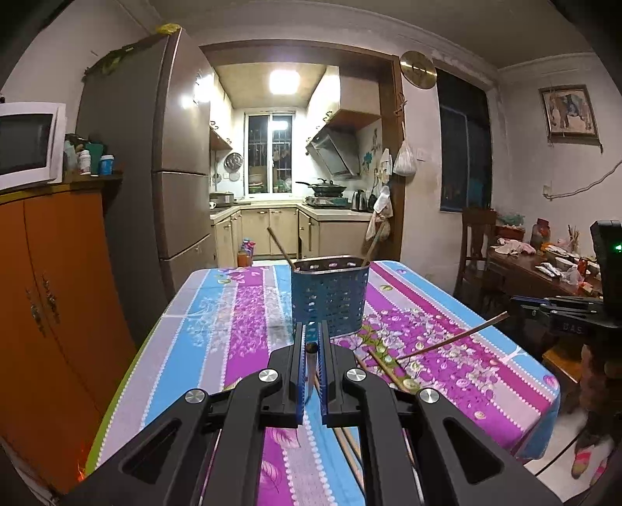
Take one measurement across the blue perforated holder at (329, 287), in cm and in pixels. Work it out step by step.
Real size ≈ 13.7 cm
Edge pixels: (292, 300), (364, 297)
Size in the image = sqrt((364 - 292)^2 + (300 - 297)^2) = 72 px
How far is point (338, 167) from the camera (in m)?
2.650
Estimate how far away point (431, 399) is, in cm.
6.3
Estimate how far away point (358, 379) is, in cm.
7.7
